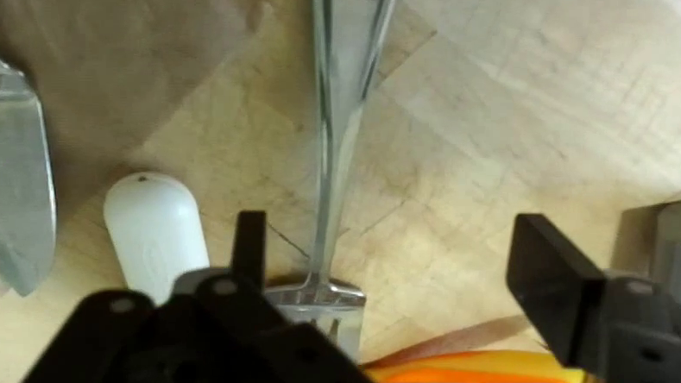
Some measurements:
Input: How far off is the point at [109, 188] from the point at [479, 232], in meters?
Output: 0.126 m
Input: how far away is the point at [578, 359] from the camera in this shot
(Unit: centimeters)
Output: 14.0 cm
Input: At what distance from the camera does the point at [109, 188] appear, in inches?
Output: 7.8 in
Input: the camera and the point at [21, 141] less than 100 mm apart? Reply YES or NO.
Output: NO
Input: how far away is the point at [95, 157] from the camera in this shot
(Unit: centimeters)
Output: 18.8 cm
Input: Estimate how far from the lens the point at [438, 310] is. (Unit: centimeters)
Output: 25.4 cm
